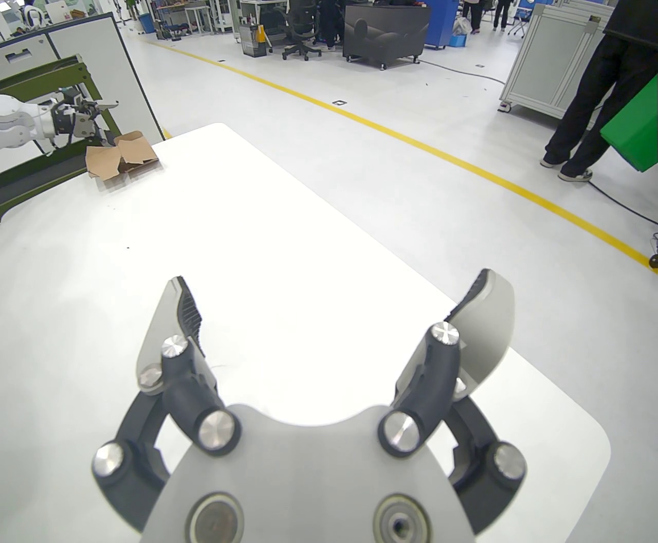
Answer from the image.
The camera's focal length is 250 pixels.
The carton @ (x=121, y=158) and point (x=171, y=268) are 36.0 cm apart.
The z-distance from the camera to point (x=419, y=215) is 136.6 cm.
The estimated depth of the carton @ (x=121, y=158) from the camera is 53.5 cm.
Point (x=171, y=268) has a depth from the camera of 38.6 cm.
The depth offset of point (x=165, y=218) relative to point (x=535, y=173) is -117.6 cm.
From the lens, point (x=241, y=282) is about 36.7 cm away.
